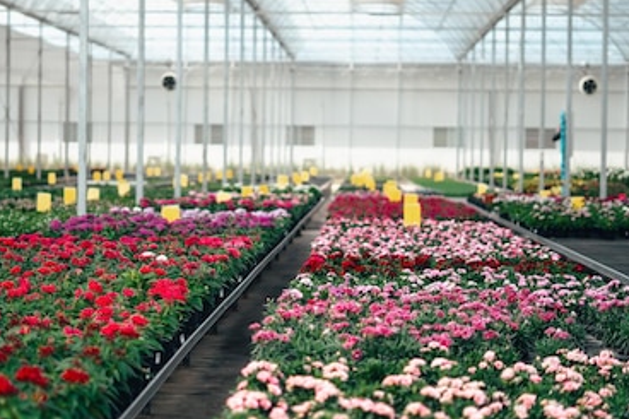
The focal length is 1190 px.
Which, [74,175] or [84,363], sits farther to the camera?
[74,175]

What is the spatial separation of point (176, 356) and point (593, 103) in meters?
55.8

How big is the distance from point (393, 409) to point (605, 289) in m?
5.33

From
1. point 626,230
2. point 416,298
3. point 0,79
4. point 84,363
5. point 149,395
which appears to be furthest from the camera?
point 0,79

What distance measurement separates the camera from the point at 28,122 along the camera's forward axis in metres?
55.6

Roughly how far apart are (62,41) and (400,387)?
43317mm

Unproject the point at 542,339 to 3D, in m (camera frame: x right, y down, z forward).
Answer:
(1.52, 0.87, 8.08)

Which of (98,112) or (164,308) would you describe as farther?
(98,112)

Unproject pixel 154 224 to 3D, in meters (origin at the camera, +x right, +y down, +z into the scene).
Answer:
(-2.10, 0.20, 15.60)

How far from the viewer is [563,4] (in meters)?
47.3

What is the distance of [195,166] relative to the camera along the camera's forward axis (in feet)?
189

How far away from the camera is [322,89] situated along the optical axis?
63.0 m

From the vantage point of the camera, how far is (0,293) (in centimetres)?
802

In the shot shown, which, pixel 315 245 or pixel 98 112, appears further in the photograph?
pixel 98 112

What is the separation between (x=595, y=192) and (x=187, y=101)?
32955 mm

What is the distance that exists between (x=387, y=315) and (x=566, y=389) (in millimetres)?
2235

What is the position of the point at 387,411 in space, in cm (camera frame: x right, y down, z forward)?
(31, 88, 523)

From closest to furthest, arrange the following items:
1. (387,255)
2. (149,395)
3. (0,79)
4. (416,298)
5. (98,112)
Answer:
1. (149,395)
2. (416,298)
3. (387,255)
4. (0,79)
5. (98,112)

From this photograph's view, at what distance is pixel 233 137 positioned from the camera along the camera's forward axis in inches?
2541

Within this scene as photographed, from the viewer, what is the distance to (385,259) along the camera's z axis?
12.9 metres

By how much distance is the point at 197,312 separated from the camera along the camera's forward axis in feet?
30.6

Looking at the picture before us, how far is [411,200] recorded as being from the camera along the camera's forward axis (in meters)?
18.6

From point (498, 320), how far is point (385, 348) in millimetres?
1571
